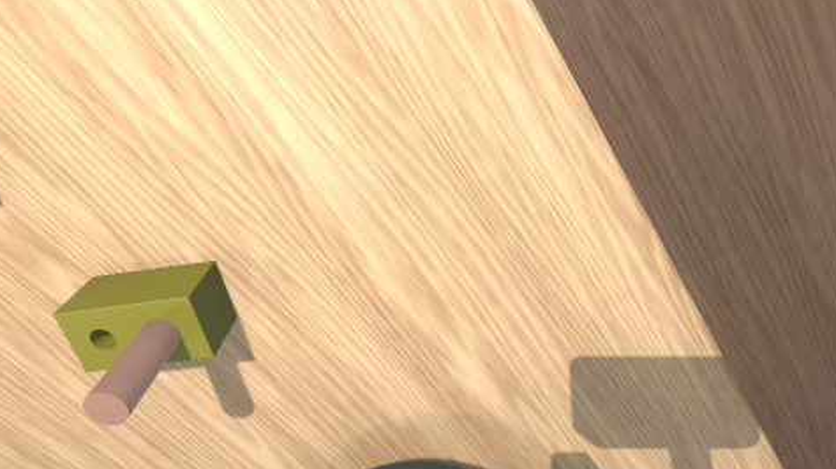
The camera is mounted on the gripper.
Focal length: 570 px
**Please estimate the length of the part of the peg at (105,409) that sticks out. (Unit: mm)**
50

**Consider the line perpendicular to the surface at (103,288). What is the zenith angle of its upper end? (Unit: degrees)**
90

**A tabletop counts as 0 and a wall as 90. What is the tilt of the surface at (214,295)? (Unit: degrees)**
90

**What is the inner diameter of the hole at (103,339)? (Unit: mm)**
12

